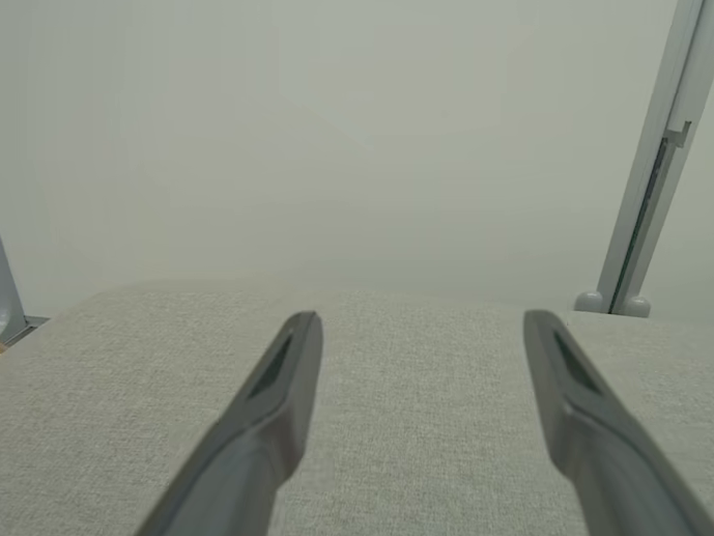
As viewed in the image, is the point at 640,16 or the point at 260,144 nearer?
the point at 640,16

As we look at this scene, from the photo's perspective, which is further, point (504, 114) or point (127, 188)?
point (127, 188)

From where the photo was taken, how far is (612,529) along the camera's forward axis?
0.193 ft

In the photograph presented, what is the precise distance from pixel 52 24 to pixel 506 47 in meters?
0.61

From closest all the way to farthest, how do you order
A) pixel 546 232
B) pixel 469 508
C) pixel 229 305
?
pixel 469 508
pixel 229 305
pixel 546 232

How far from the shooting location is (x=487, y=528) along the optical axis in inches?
8.70

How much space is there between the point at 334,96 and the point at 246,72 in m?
0.12

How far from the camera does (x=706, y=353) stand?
0.36m

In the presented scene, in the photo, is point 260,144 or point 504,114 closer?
point 504,114

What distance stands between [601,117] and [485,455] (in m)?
0.55

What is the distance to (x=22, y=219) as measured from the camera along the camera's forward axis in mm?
890

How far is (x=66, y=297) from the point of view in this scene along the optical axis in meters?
0.94

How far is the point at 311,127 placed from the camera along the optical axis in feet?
2.38

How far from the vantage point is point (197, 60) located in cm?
72.2

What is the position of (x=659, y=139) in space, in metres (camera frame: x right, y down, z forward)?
(0.410, -0.177, 0.636)

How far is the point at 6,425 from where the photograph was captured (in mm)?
305

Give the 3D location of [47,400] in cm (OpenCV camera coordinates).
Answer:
(-18.3, 8.0, 32.5)

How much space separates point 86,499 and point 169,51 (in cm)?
63.1

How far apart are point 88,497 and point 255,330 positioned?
163mm

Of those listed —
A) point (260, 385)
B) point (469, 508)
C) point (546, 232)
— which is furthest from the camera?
point (546, 232)

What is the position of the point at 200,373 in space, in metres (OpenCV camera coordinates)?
(-0.098, 0.068, 0.338)

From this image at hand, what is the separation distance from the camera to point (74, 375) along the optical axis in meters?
0.35

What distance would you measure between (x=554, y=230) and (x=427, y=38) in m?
0.32
